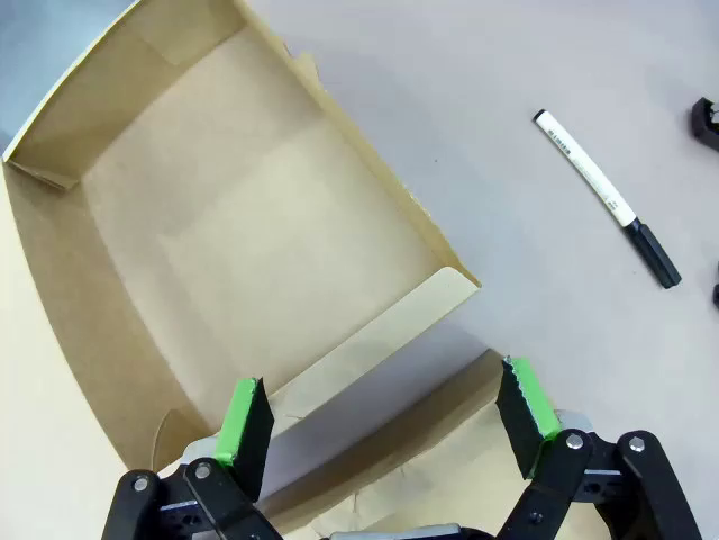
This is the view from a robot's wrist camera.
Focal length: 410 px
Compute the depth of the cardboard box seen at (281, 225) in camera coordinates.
Roughly 0.249m

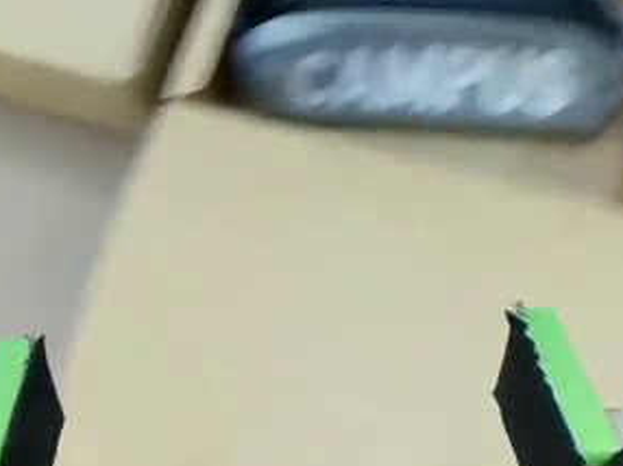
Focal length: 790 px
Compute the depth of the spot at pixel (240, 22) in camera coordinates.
Roughly 0.389m

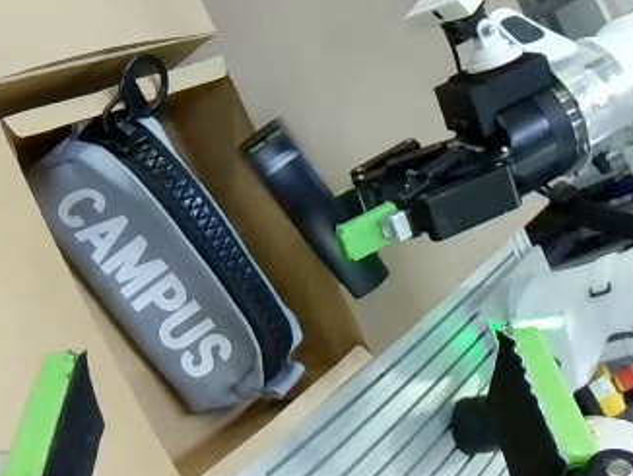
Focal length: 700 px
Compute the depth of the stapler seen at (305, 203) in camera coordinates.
Roughly 0.419m

